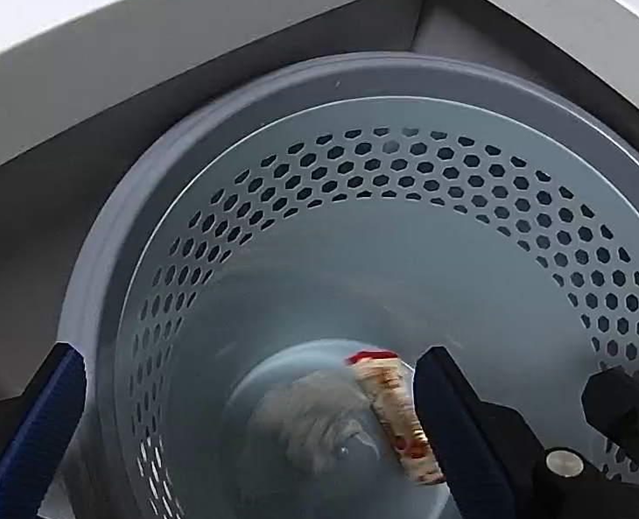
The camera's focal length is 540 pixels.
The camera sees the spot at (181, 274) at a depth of 22.2 cm.
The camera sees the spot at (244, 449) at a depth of 33.7 cm.
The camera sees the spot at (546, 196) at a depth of 25.8 cm.
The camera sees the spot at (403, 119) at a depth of 24.3 cm.
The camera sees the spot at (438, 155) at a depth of 26.3 cm.
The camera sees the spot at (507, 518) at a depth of 7.0 cm.
